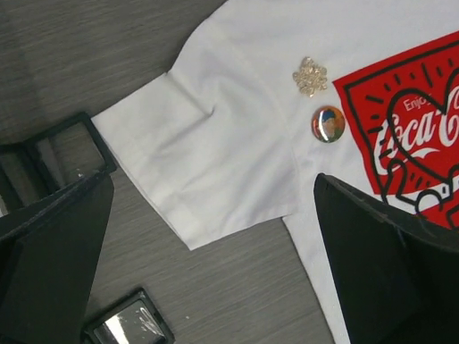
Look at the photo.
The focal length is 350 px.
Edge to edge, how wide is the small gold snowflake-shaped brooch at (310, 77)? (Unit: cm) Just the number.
4
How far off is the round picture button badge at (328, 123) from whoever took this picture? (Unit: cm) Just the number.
42
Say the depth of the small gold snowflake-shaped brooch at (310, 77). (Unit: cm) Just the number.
41
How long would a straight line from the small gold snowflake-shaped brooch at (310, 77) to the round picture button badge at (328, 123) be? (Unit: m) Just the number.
0.06
